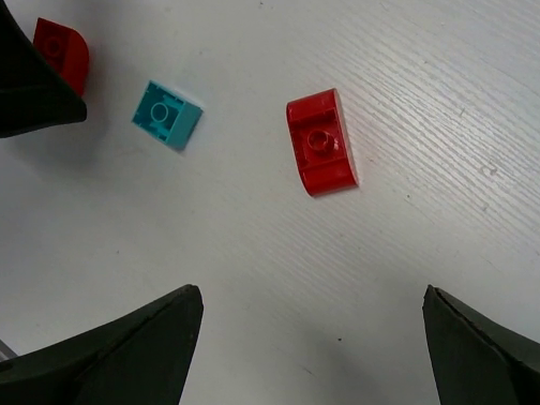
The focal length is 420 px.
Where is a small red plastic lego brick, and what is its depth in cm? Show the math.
Pixel: (315, 116)
Edges: (310, 96), (331, 191)
Size in pixels = √((331 - 310)² + (191 - 96)²) = 97 px
Actual size ≈ 5.9 cm
Depth = focal length × actual size / size in pixels = 420 × 5.9 / 97 = 25.5 cm
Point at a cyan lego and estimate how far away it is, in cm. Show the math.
Pixel: (165, 115)
Edges: (154, 136), (177, 96)
Size in pixels = √((177 - 154)² + (136 - 96)²) = 46 px
Actual size ≈ 3.2 cm
Depth = focal length × actual size / size in pixels = 420 × 3.2 / 46 = 29.2 cm
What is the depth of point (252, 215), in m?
0.292
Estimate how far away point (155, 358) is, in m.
0.114
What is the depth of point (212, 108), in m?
0.292
